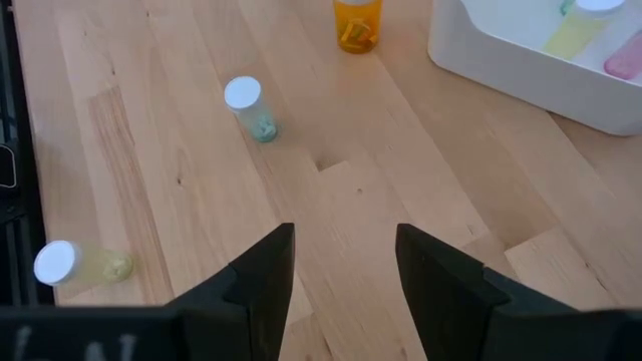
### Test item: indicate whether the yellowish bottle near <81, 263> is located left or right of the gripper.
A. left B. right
A. left

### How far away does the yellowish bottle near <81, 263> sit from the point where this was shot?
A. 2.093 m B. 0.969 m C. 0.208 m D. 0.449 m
C. 0.208 m

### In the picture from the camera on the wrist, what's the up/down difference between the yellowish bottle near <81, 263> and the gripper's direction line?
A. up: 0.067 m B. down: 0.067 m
B. down: 0.067 m

